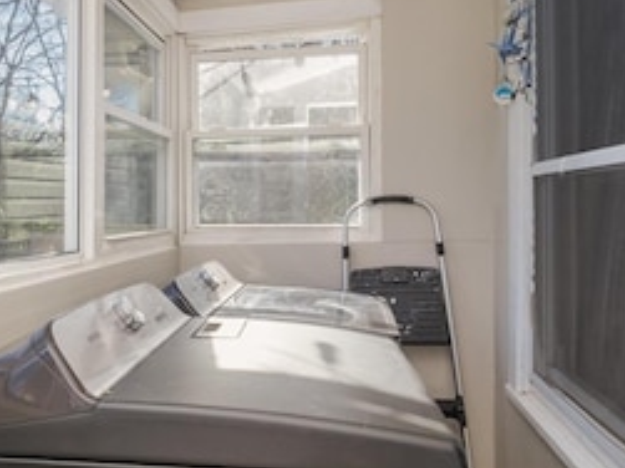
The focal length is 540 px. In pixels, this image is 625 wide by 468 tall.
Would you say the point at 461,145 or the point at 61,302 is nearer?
the point at 61,302

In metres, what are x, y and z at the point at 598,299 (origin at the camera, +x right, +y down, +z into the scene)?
(0.80, 0.18, 1.73)

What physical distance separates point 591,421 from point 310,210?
4.74 feet

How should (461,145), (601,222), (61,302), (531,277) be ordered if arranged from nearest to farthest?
(61,302) → (601,222) → (531,277) → (461,145)

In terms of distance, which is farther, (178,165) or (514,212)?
(178,165)

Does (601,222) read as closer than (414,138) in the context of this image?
Yes

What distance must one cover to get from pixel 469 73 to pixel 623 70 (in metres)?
1.06

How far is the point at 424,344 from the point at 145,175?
1.49m

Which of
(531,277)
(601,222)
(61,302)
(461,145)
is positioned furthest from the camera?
(461,145)

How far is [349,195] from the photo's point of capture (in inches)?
107

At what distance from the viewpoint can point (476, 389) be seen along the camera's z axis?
8.52ft

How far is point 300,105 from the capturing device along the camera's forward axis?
2709mm

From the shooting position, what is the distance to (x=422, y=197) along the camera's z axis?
2.59 meters

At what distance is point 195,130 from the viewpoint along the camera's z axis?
8.99ft

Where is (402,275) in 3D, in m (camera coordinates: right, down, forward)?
(0.36, 0.18, 2.55)

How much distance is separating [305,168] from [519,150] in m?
0.98

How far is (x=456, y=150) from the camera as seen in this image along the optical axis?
8.45 ft

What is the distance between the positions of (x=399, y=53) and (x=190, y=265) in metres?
1.42

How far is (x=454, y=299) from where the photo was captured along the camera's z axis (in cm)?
259

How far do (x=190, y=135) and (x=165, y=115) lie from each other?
17 cm

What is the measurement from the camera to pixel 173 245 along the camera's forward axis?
8.50 feet

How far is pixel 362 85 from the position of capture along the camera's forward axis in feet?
8.73

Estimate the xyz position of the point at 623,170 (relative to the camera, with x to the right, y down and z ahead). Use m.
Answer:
(0.78, -0.17, 1.56)
